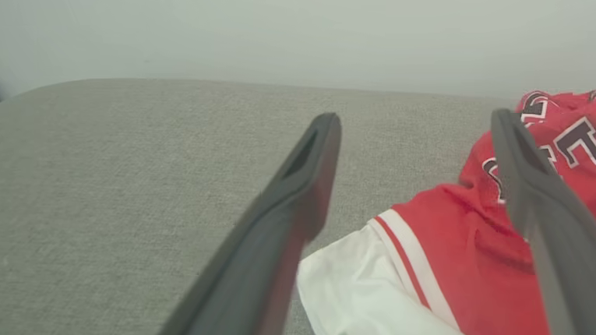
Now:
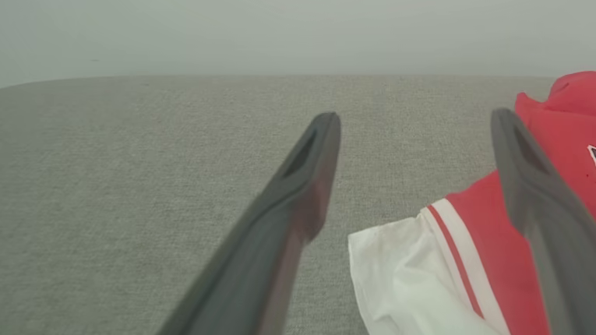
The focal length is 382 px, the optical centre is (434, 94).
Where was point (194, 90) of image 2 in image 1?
[242, 95]
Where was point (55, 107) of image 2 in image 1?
[115, 102]
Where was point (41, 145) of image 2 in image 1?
[104, 136]
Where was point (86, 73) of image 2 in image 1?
[136, 73]
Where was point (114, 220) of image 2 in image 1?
[172, 209]
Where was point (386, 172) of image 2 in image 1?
[422, 183]
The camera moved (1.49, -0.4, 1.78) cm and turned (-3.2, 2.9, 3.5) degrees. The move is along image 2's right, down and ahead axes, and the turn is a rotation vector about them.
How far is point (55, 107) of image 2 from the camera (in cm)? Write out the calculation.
Same point in image 1: (115, 102)
Lens distortion: too large to triangulate
Estimated depth: about 34.3 cm
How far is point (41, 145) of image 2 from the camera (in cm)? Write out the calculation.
Same point in image 1: (104, 136)
Lens distortion: too large to triangulate
Estimated depth: about 29.2 cm
